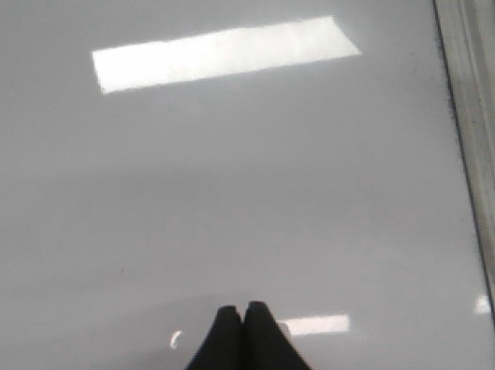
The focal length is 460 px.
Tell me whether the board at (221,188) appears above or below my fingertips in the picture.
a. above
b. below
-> a. above
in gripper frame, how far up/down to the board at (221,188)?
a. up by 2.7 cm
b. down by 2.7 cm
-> a. up by 2.7 cm
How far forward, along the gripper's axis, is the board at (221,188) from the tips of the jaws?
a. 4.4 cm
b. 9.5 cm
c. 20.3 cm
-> a. 4.4 cm
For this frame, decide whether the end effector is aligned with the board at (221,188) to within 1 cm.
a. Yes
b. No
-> b. No
